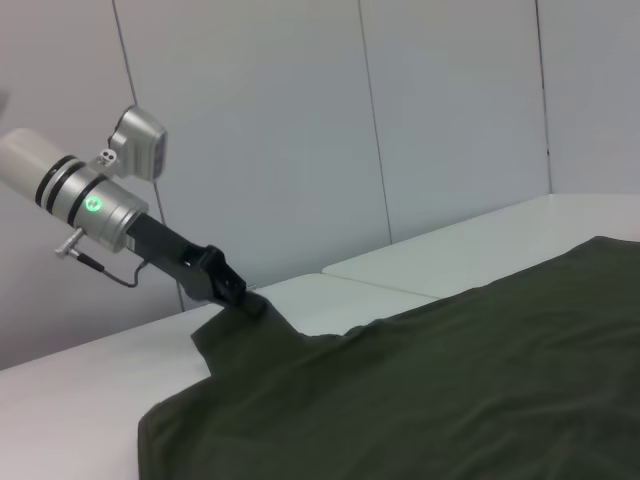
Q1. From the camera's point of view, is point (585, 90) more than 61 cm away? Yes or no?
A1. yes

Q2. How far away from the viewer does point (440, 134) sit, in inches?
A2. 44.0 in

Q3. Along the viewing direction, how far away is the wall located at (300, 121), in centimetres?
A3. 96.9 cm

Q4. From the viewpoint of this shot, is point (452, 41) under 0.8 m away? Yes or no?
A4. no

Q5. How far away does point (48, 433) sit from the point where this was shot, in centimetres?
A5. 53.1 cm

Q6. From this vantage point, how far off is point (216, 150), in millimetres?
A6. 905 mm

